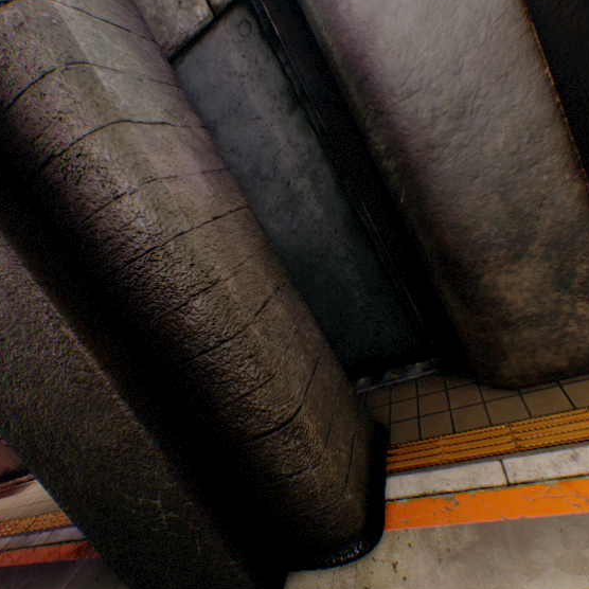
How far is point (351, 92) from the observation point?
2929 millimetres

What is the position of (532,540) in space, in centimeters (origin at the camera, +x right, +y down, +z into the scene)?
(160, 165, 235)

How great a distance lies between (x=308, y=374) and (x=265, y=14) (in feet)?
12.2

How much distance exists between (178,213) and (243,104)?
7.69 ft

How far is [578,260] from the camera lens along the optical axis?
285 cm

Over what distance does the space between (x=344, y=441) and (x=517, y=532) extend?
4.42 feet

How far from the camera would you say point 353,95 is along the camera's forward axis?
293 cm

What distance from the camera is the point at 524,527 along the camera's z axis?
243cm

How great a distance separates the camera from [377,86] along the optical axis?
2753 mm

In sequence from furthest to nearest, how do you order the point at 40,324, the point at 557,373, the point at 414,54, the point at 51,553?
the point at 51,553 → the point at 557,373 → the point at 414,54 → the point at 40,324

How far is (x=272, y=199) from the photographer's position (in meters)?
4.29

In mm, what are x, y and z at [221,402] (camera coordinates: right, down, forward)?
(-547, 805, 2604)

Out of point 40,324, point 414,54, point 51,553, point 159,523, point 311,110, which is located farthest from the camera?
point 51,553

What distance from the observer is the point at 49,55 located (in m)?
1.98

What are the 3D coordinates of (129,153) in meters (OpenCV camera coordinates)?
(-1.07, -0.92, 2.16)

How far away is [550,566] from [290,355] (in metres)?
2.13

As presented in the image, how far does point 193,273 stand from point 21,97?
1487 millimetres

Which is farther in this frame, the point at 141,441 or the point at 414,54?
the point at 414,54

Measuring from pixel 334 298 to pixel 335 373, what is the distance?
1319mm

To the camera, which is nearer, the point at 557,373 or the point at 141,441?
the point at 141,441

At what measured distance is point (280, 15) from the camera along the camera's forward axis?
3156mm

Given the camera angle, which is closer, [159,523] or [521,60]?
[521,60]

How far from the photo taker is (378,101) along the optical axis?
280cm
